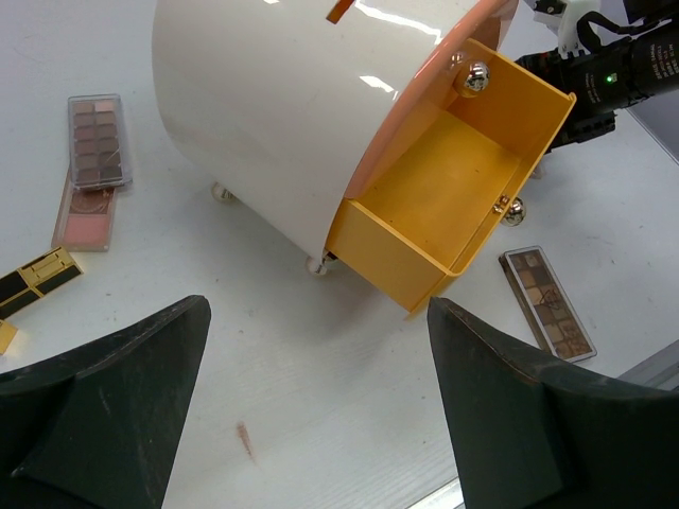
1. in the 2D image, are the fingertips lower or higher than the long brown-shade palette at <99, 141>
lower
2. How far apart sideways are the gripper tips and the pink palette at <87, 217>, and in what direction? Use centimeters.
left: 22.7 cm
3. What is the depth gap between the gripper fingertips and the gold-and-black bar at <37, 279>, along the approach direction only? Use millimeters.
121 mm
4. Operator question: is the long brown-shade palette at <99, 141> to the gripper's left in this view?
yes
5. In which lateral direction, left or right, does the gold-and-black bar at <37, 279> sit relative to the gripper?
left
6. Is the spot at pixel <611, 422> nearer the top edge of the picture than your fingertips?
no
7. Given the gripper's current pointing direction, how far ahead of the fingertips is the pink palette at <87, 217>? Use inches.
7.6 in
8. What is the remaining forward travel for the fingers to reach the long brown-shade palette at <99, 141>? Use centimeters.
27.5 cm
